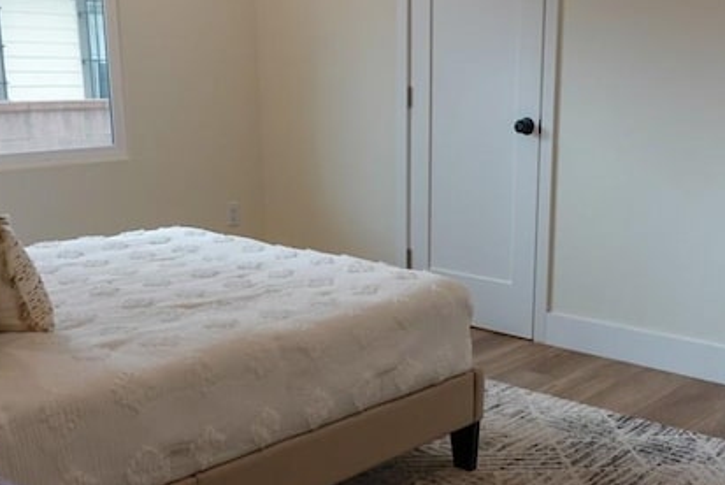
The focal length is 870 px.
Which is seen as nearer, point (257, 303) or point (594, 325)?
point (257, 303)

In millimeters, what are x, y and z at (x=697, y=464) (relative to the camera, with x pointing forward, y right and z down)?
(2704, 1050, 695)

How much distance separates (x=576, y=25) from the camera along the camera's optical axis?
12.1 feet

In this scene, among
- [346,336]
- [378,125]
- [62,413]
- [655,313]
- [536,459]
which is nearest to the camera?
[62,413]

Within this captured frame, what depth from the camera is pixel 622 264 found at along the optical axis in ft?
12.2

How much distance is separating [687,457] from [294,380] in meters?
1.43

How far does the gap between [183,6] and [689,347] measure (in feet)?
9.98

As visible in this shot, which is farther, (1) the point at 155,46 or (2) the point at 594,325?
(1) the point at 155,46

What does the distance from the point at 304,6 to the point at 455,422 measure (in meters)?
2.92

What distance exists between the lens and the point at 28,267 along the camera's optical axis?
80.2 inches

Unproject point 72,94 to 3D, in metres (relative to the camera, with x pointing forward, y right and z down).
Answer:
(4.37, -1.43, -0.73)

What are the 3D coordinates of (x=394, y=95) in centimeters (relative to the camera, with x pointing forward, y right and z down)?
(443, 16, -73)

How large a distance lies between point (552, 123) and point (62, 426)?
272 centimetres

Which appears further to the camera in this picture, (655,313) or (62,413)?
(655,313)

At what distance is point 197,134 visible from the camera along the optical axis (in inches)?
190

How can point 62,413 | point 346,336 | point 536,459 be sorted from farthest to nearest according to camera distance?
point 536,459 → point 346,336 → point 62,413

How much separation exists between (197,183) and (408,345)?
278 cm

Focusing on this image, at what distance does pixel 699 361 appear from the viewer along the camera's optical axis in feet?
11.5

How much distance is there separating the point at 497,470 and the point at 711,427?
87 cm

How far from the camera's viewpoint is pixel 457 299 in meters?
2.53

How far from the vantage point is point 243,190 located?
510 cm

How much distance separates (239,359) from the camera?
6.41 ft

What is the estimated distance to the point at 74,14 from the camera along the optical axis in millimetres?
4331
